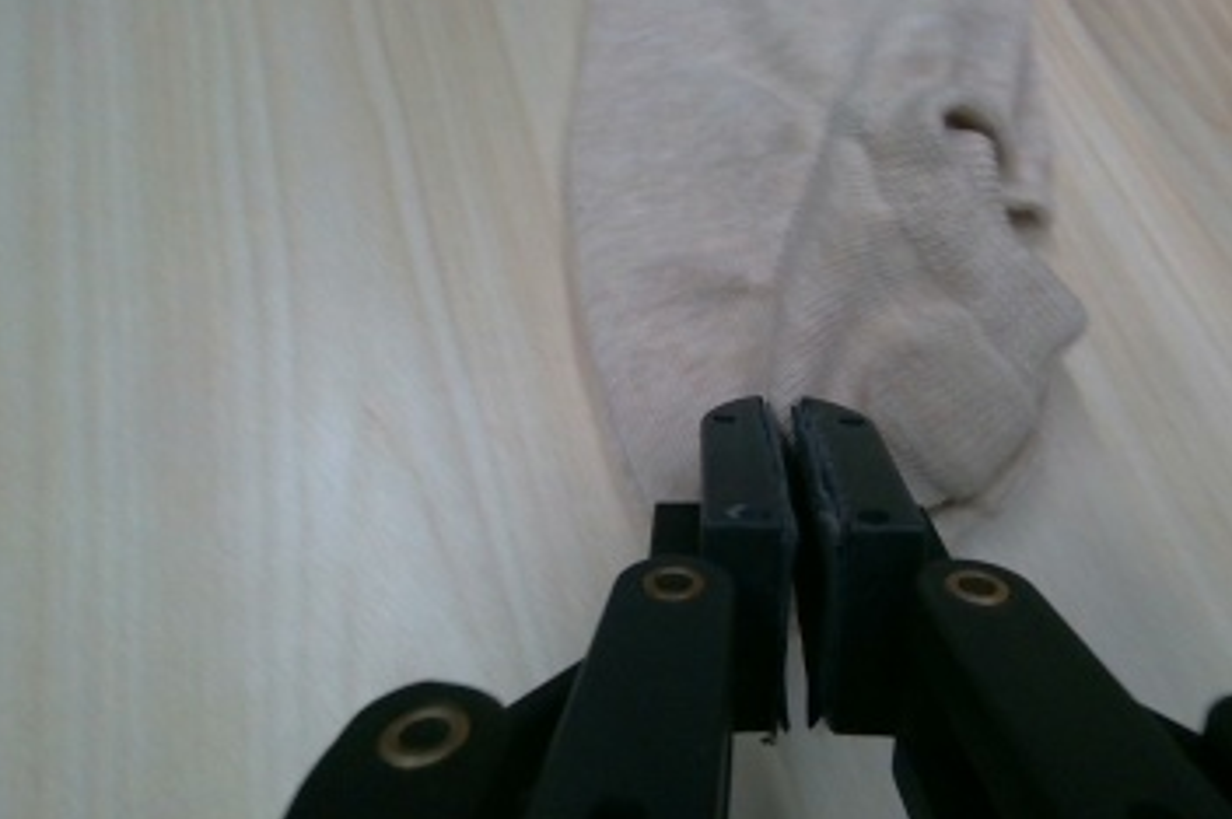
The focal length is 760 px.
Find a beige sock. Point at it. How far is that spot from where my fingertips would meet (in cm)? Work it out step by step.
Where the fingertips would meet: at (766, 450), depth: about 11.2 cm
Beige sock: at (813, 138), depth: about 13.3 cm
Ahead = object depth - fingertip depth = 13.3 - 11.2 = 2.1 cm
Right of the fingertips: about 1.0 cm
Down from the fingertips: about -5.4 cm
Straight-line distance = sqrt(ahead^2 + right^2 + down^2) = sqrt(2.1^2 + 1.0^2 + (-5.4)^2) = 5.9 cm
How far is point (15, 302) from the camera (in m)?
0.13
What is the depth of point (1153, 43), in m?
0.15
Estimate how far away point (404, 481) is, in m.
0.12
